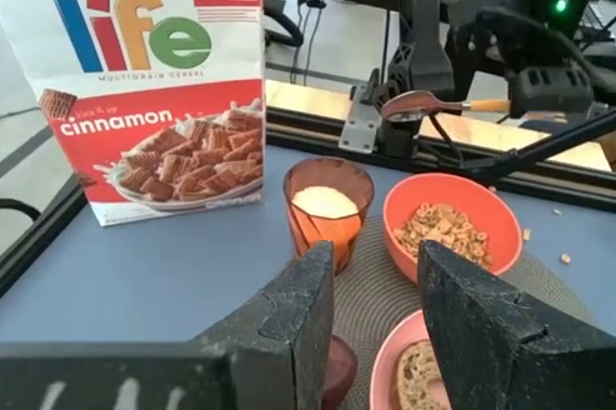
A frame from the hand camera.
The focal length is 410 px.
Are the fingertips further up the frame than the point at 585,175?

No.

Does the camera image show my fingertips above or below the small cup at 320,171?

Below.

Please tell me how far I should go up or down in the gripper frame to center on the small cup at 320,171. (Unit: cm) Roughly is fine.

Down 8 cm.

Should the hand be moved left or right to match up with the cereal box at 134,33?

Left!

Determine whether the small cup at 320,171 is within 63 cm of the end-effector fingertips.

Yes.

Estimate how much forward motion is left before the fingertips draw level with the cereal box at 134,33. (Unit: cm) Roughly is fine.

About 25 cm.

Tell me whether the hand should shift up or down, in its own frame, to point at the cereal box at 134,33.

Up.

